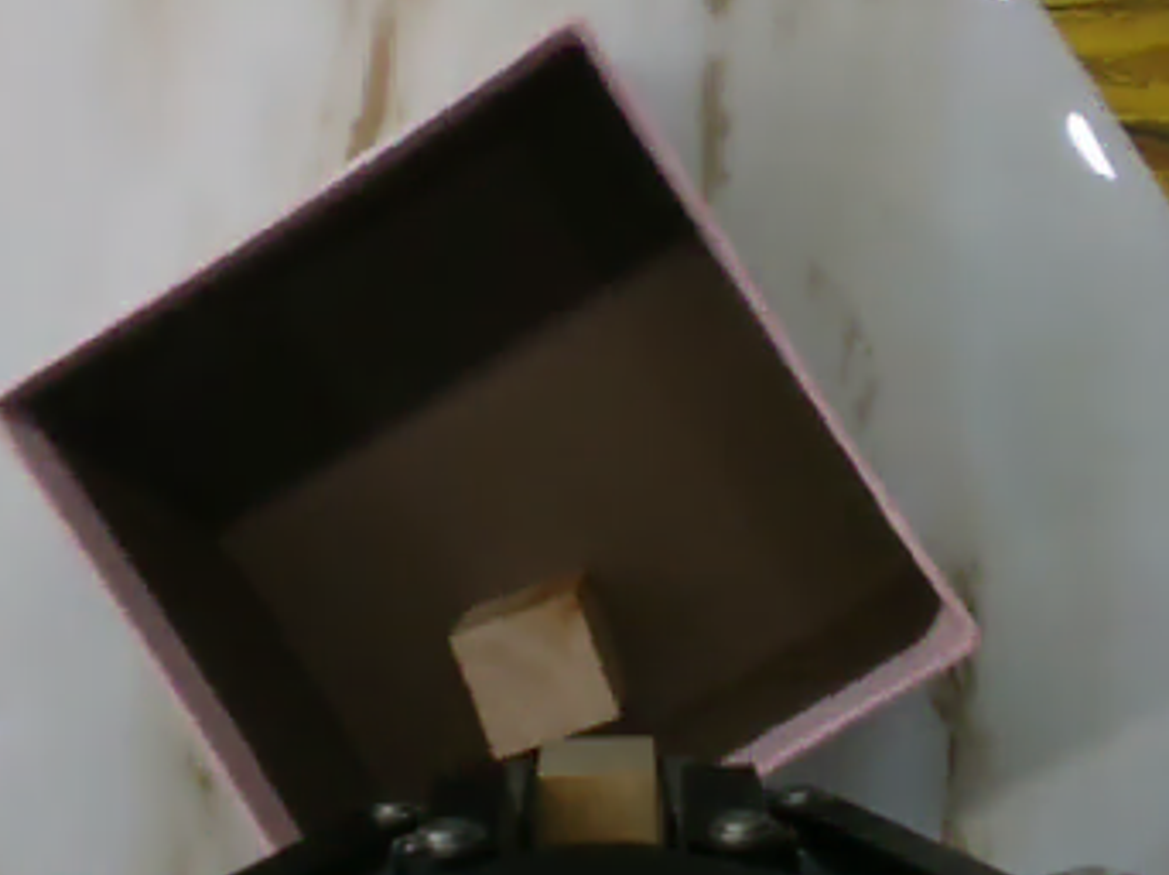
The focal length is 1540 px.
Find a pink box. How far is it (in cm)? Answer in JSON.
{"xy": [463, 398], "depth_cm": 37.2}
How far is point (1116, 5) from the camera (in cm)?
35.9
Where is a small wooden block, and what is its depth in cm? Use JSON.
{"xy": [531, 651], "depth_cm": 34.4}
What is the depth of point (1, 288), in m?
0.378
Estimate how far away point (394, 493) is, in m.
0.374
